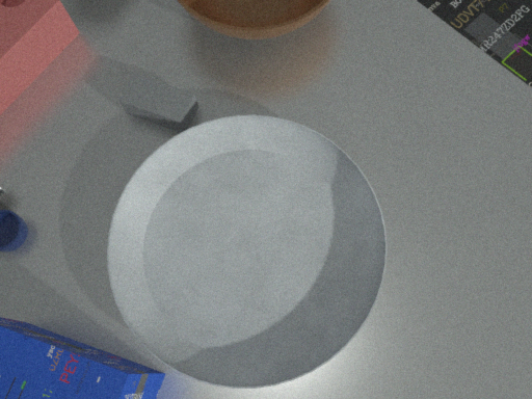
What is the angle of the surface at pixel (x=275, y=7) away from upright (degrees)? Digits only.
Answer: 90
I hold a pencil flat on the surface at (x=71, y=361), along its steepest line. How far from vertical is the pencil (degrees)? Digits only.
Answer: 90
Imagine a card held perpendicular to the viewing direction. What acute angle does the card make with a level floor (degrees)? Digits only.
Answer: 19
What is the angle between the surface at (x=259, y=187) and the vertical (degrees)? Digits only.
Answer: 90
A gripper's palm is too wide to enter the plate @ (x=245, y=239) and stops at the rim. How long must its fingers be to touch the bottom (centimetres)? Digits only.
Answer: 2
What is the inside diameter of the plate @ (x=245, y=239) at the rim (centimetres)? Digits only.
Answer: 20
